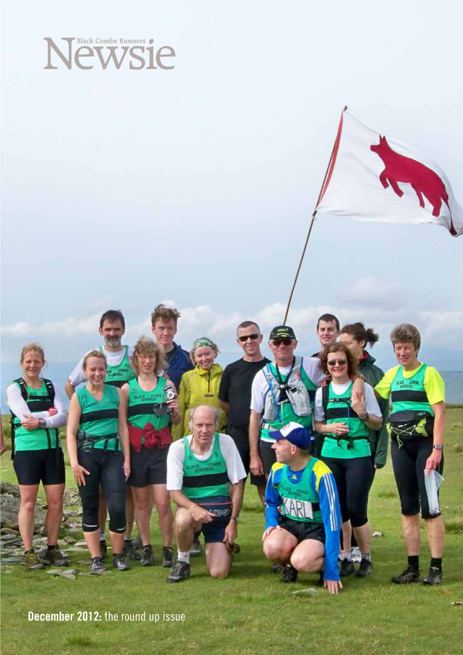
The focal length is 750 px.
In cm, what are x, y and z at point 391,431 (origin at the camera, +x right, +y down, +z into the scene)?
(162, 105, 761)

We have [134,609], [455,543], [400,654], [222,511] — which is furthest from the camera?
[455,543]

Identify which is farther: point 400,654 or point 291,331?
point 291,331

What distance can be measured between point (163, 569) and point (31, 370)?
2713mm

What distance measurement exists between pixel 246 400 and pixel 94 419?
1796 mm

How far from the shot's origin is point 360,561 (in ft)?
26.2

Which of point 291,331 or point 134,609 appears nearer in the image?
point 134,609

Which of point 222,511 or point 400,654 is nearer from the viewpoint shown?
point 400,654

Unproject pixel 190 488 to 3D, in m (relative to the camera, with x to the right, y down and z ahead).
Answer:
(-0.44, 1.75, 8.13)

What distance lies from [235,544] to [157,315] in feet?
9.57

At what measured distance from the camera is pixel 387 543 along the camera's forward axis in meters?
10.1

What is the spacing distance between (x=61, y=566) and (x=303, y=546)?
3044mm

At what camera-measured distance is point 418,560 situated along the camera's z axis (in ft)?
26.6

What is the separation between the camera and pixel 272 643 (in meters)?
5.79

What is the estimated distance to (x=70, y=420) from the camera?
8.30 metres

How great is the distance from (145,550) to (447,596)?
3.48 metres

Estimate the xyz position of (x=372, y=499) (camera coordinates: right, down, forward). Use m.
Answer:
(2.73, 3.32, 14.53)

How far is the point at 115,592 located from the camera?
24.2 feet

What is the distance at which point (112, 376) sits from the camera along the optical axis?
9.00 metres

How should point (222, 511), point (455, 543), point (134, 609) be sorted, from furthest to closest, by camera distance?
point (455, 543) → point (222, 511) → point (134, 609)

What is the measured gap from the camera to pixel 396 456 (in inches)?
300

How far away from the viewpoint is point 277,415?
828 cm

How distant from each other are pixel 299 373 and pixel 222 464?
52.1 inches
